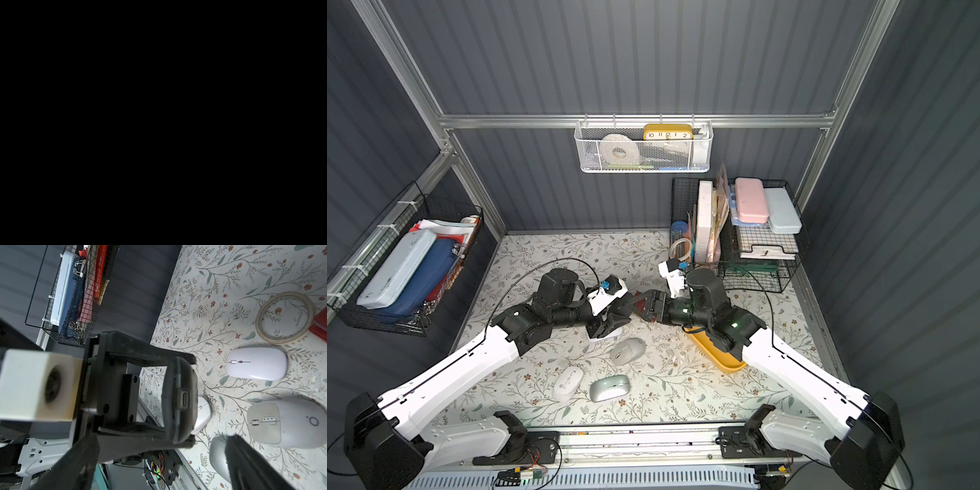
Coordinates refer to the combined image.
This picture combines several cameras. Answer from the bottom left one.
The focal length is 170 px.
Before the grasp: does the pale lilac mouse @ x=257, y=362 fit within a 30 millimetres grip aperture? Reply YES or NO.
NO.
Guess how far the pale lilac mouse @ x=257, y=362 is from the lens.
30.4 centimetres.
